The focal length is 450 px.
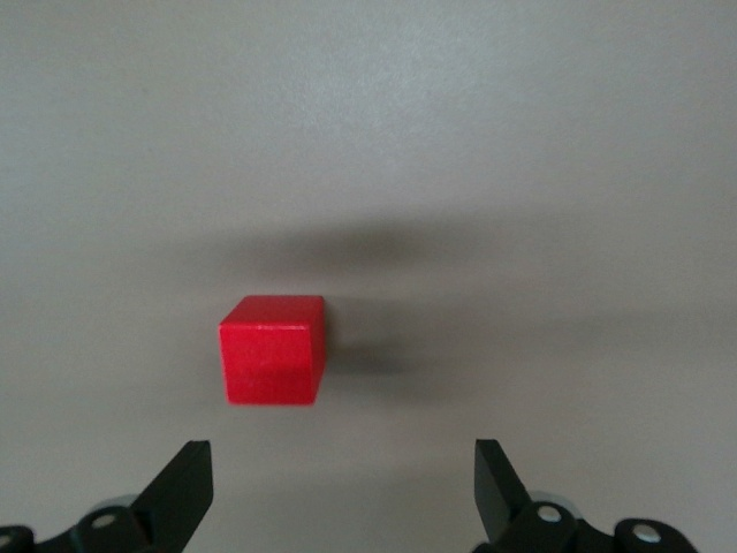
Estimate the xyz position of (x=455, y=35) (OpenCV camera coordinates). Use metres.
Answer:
(0.044, -0.132, 0.237)

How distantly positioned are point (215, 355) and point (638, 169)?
0.279 meters

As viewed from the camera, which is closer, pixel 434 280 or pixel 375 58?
pixel 375 58

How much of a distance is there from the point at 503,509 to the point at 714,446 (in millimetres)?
272

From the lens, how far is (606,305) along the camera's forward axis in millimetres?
274

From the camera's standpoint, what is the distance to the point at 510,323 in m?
0.278

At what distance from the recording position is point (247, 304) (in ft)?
0.830

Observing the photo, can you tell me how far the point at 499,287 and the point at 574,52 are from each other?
0.443ft

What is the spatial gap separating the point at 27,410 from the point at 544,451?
0.353m

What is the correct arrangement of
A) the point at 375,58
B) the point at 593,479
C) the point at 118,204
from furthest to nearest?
the point at 593,479, the point at 118,204, the point at 375,58

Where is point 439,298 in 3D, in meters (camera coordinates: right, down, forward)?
(0.041, 0.011, 0.275)

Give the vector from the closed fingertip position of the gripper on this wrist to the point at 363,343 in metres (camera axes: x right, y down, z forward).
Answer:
(0.005, -0.023, 0.119)

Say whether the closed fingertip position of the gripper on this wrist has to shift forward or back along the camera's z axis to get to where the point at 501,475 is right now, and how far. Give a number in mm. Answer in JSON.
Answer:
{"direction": "back", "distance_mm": 40}

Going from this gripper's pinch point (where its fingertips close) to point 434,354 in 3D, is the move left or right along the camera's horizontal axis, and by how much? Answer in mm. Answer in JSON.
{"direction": "right", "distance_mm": 50}

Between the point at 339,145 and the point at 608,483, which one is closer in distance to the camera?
the point at 339,145

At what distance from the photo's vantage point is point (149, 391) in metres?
0.296

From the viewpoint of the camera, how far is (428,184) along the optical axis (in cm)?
25.7

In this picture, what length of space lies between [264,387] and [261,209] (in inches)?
4.08

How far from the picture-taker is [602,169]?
253 mm

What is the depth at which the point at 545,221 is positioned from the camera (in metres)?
0.261

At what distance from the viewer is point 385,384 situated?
0.290m

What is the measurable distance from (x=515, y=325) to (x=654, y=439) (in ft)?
0.422

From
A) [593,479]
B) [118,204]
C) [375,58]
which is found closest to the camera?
[375,58]

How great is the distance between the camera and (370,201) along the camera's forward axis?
0.261 metres

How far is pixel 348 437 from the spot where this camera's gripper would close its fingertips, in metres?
0.144

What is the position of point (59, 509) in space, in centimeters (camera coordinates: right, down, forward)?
(-22.8, 16.6, 32.2)

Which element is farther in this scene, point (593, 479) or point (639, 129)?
point (593, 479)
